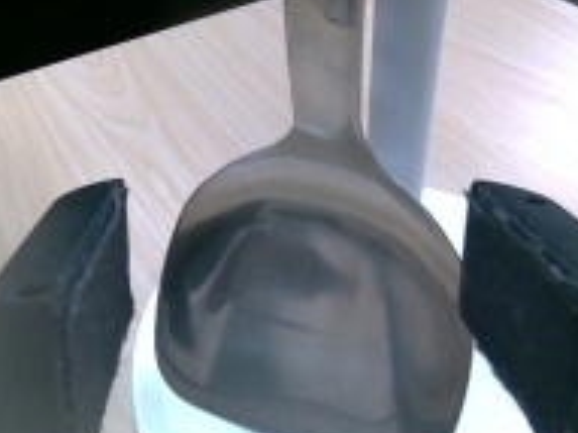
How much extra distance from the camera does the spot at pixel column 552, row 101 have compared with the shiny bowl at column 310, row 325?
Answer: roughly 27.0cm
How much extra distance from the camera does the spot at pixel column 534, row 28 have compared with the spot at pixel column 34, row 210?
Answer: roughly 12.8cm
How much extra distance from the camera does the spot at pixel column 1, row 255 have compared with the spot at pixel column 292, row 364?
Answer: roughly 18.4cm
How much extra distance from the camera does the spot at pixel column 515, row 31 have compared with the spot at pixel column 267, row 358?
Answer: roughly 33.5cm
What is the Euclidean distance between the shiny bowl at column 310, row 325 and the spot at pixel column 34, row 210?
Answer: roughly 25.9cm
